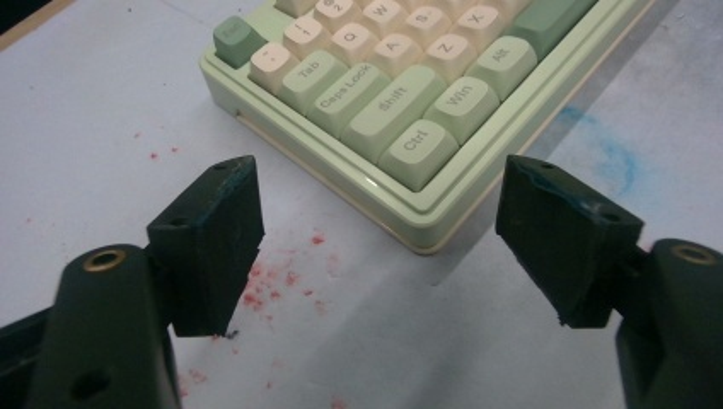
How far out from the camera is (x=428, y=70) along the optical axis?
0.133 m

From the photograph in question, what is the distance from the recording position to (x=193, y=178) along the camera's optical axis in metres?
0.177

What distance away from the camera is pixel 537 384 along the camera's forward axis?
4.14 inches

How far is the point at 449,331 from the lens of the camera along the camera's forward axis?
0.118m

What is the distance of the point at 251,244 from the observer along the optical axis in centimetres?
9.9

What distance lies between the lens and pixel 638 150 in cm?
13.2

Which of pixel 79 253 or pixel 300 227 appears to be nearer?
pixel 300 227

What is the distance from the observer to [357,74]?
0.141m

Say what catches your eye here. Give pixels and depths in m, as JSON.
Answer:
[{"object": "Ctrl key", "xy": [415, 145], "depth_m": 0.120}]

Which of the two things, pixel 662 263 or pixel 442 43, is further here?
pixel 442 43

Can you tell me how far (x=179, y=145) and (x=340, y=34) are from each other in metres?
0.102

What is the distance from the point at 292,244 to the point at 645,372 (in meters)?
0.113

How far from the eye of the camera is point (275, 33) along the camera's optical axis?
169mm

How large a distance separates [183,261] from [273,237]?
0.077 m

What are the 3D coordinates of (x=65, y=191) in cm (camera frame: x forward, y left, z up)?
(19.3, 15.6, 0.7)

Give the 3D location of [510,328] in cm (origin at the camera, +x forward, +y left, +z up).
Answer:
(11.4, -4.7, -3.8)

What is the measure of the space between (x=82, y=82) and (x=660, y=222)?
322 mm

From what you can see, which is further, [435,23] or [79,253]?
[79,253]
